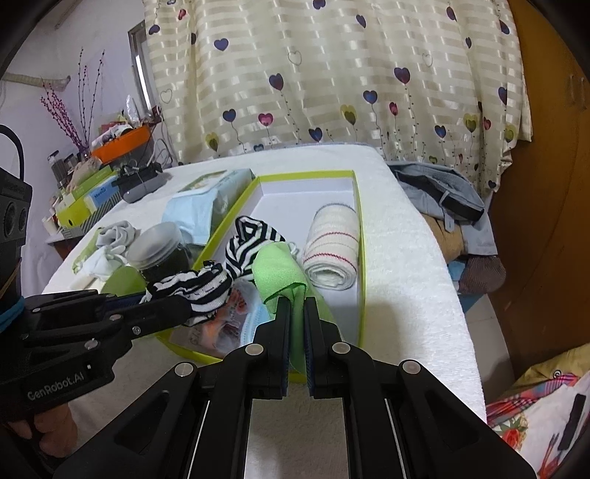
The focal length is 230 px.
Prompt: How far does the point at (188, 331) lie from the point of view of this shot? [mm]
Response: 162 millimetres

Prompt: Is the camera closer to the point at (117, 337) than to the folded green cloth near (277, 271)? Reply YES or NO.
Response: YES

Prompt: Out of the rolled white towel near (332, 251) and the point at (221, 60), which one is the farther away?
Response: the point at (221, 60)

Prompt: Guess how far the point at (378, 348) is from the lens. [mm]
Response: 148 millimetres

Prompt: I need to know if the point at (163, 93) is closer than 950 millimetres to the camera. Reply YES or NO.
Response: YES

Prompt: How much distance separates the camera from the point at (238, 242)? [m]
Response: 0.216 metres

